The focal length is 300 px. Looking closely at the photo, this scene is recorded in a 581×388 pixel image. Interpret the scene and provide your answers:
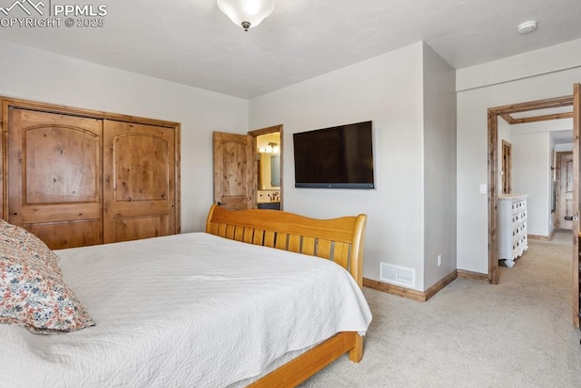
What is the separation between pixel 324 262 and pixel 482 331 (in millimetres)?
1598

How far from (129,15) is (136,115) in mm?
1487

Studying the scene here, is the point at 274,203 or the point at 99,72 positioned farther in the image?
the point at 274,203

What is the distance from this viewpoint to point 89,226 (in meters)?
3.47

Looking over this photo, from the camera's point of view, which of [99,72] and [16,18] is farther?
[99,72]

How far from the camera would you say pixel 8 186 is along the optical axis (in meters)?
2.96

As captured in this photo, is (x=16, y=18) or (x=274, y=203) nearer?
(x=16, y=18)

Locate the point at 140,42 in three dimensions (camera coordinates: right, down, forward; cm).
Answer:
(-146, -147, 296)

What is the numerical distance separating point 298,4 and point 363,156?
66.5 inches

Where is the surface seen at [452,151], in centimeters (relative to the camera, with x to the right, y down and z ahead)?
(197, -52, 369)

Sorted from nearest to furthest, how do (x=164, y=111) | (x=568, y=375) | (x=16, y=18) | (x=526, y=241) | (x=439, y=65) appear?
(x=568, y=375), (x=16, y=18), (x=439, y=65), (x=164, y=111), (x=526, y=241)

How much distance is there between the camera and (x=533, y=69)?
3234 millimetres

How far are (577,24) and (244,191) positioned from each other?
4206 mm

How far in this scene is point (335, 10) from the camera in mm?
2456

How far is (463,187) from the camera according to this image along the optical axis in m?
3.76

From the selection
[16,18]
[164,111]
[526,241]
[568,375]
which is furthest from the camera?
[526,241]

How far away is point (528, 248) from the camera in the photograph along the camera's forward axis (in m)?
5.42

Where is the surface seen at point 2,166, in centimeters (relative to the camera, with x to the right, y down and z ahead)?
(-276, -27, 291)

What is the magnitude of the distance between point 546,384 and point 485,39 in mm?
2890

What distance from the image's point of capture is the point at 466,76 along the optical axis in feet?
12.1

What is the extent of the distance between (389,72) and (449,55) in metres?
0.71

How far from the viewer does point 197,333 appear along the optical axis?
3.73 feet

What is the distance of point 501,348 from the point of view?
7.06 feet
